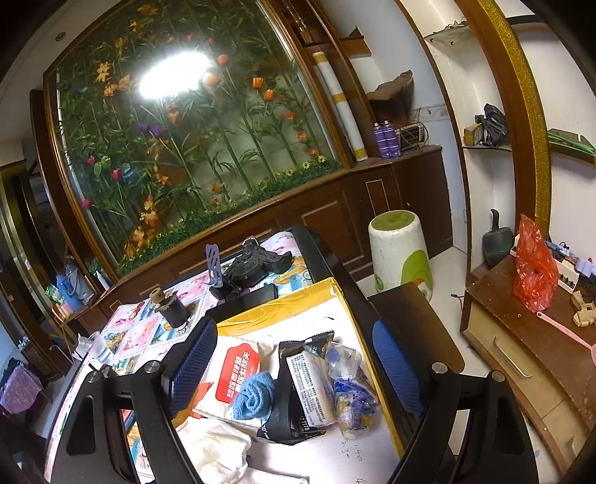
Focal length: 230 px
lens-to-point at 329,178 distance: 4 feet
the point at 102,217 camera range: 4 feet
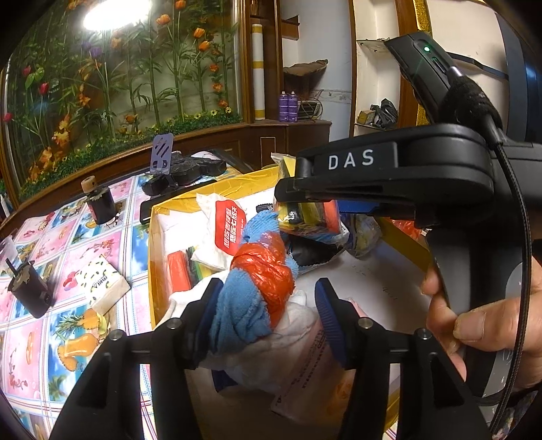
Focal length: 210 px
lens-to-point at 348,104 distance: 4 feet
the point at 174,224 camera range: 1 foot
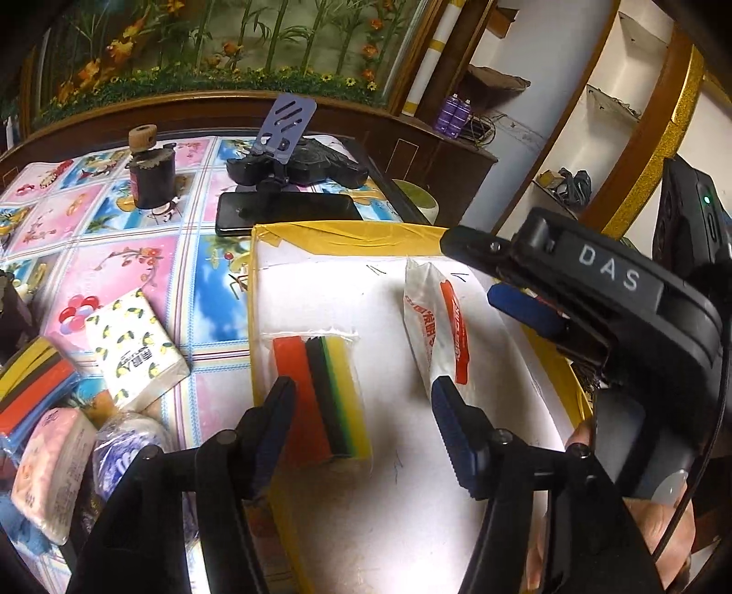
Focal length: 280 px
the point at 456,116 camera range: 3 feet
